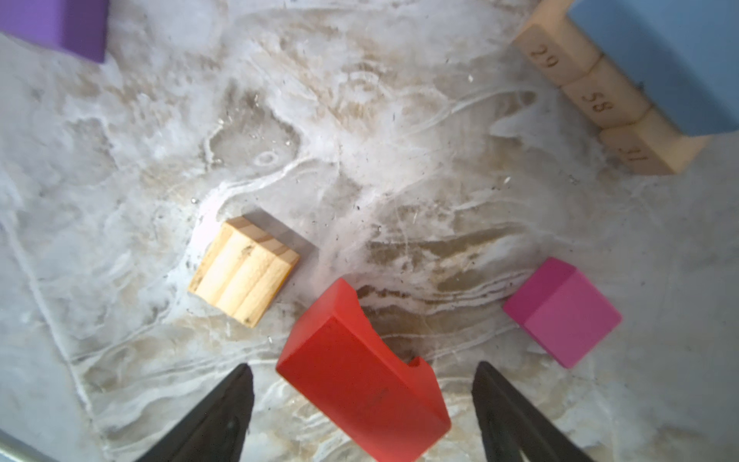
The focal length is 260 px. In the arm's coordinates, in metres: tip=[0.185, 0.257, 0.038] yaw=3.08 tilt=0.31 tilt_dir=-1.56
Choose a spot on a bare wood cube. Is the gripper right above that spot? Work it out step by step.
Bare wood cube: at (652, 148)
Going straight down, the gripper lands at: (361, 377)
Error right in the picture ≈ 0.102 m
Error up in the picture ≈ 0.076 m
Picture right, in the arm's axes = (cos(yaw), sin(yaw)) = (cos(3.08), sin(3.08)) = (-0.998, 0.062)
Picture up, in the arm's axes = (-sin(yaw), cos(yaw)) = (-0.062, -0.998)
Move = error right × picture right + error up × picture up = 0.102 × (-0.998, 0.062) + 0.076 × (-0.062, -0.998) = (-0.107, -0.070) m
Goal = tip + move = (0.185, 0.257) + (-0.107, -0.070) = (0.078, 0.187) m
Length of the move = √((-0.107)² + (-0.070)²) = 0.128 m
Lined up (within 0.02 m)? 0.128 ≥ 0.02, so no
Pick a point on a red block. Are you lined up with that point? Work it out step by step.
Red block: at (378, 395)
Going straight down, the gripper lands at: (361, 377)
Error right in the picture ≈ 0.006 m
Error up in the picture ≈ -0.001 m
Picture right, in the arm's axes = (cos(yaw), sin(yaw)) = (cos(3.08), sin(3.08)) = (-0.998, 0.062)
Picture up, in the arm's axes = (-sin(yaw), cos(yaw)) = (-0.062, -0.998)
Move = error right × picture right + error up × picture up = 0.006 × (-0.998, 0.062) + (-0.001) × (-0.062, -0.998) = (-0.006, 0.001) m
Goal = tip + move = (0.185, 0.257) + (-0.006, 0.001) = (0.179, 0.258) m
Length of the move = √((-0.006)² + 0.001²) = 0.006 m
Lined up (within 0.02 m)? 0.006 < 0.02, so yes
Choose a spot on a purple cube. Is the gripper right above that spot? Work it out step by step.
Purple cube: at (62, 24)
Going straight down, the gripper lands at: (361, 377)
Error right in the picture ≈ -0.095 m
Error up in the picture ≈ 0.111 m
Picture right, in the arm's axes = (cos(yaw), sin(yaw)) = (cos(3.08), sin(3.08)) = (-0.998, 0.062)
Picture up, in the arm's axes = (-sin(yaw), cos(yaw)) = (-0.062, -0.998)
Move = error right × picture right + error up × picture up = -0.095 × (-0.998, 0.062) + 0.111 × (-0.062, -0.998) = (0.088, -0.117) m
Goal = tip + move = (0.185, 0.257) + (0.088, -0.117) = (0.273, 0.140) m
Length of the move = √(0.088² + (-0.117)²) = 0.146 m
Lined up (within 0.02 m)? 0.146 ≥ 0.02, so no
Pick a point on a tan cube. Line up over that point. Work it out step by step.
Tan cube: at (247, 263)
Going straight down, the gripper lands at: (361, 377)
Error right in the picture ≈ -0.043 m
Error up in the picture ≈ 0.036 m
Picture right, in the arm's axes = (cos(yaw), sin(yaw)) = (cos(3.08), sin(3.08)) = (-0.998, 0.062)
Picture up, in the arm's axes = (-sin(yaw), cos(yaw)) = (-0.062, -0.998)
Move = error right × picture right + error up × picture up = -0.043 × (-0.998, 0.062) + 0.036 × (-0.062, -0.998) = (0.041, -0.039) m
Goal = tip + move = (0.185, 0.257) + (0.041, -0.039) = (0.226, 0.218) m
Length of the move = √(0.041² + (-0.039)²) = 0.057 m
Lined up before the move (within 0.02 m)? 0.057 ≥ 0.02, so no
